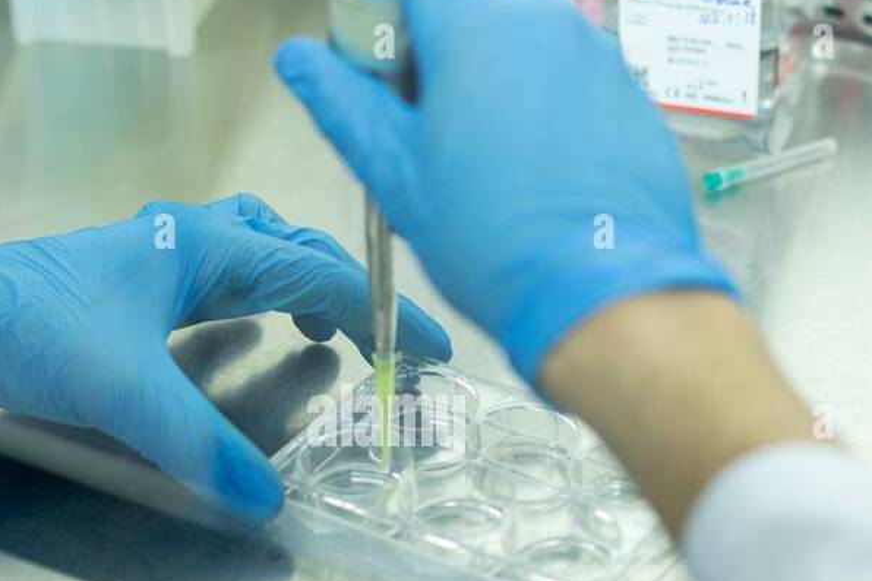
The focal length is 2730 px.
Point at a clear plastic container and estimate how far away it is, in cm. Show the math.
Pixel: (476, 502)
Endpoints: (283, 450), (670, 564)
Apparent size = sqrt((670 - 283)^2 + (564 - 450)^2) = 403 px
True size: about 12.8 cm
Distance = focal length * true size / apparent size = 2730 * 12.8 / 403 = 86.7 cm
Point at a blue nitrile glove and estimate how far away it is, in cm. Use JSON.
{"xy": [122, 328], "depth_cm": 88.7}
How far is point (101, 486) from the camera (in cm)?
89.2
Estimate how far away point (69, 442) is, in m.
0.910
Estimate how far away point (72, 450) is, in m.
0.907
